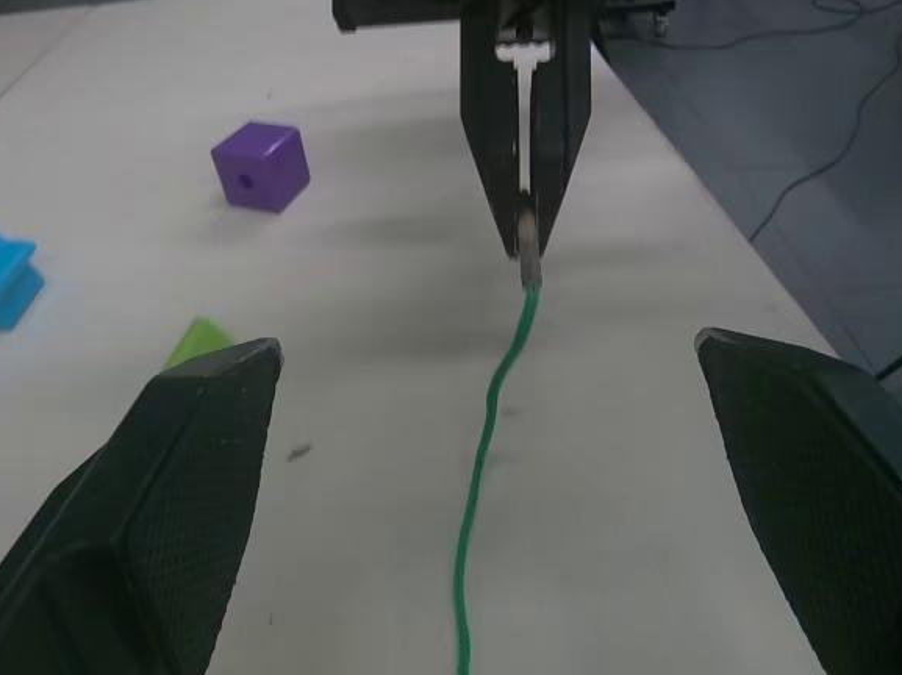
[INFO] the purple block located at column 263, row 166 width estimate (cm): 3.8
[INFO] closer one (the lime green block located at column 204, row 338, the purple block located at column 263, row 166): lime green block
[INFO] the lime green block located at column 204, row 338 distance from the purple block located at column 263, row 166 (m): 0.104
